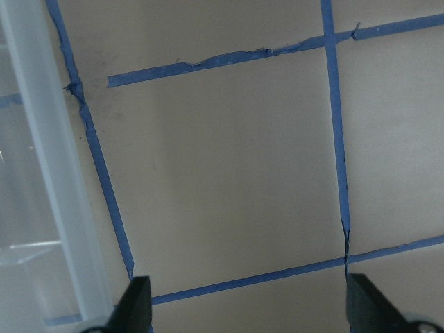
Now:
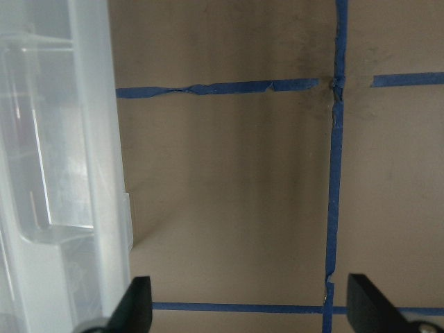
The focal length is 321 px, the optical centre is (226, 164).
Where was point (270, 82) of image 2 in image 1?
[11, 97]
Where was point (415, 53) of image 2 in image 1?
[137, 50]
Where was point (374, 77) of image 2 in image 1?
[108, 78]
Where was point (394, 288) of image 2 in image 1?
[193, 270]
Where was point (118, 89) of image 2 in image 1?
out of view
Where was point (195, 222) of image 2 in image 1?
out of view
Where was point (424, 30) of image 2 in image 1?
[139, 29]
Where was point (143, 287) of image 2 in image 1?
on the gripper
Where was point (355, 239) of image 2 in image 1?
[142, 232]
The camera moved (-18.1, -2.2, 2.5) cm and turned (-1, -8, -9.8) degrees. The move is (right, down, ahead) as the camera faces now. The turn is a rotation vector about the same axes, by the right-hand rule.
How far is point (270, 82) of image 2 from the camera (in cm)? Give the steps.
In image 1: (11, 97)
Lens distortion: small
Corrected for the turn = (11, 97) rotated by (1, 8, 9.8) degrees = (83, 67)
Shift in x = 83 - 270 = -187 px
Pixels from centre = 83 - 226 = -143 px
Depth = (focal length × move right - pixels from centre × move ahead) / shift = (321 × (-18.1) - (-143) × 2.5) / (-187) = (-5810.1 - (-357.5)) / (-187) = -5452.6 / (-187) = 29.2 cm
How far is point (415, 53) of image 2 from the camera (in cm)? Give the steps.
In image 1: (137, 50)
Lens distortion: small
Corrected for the turn = (137, 50) rotated by (1, 8, 9.8) degrees = (204, 37)
Shift in x = 204 - 415 = -211 px
Pixels from centre = 204 - 226 = -22 px
Depth = (focal length × move right - pixels from centre × move ahead) / shift = (321 × (-18.1) - (-22) × 2.5) / (-211) = (-5810.1 - (-55)) / (-211) = -5755.1 / (-211) = 27.3 cm
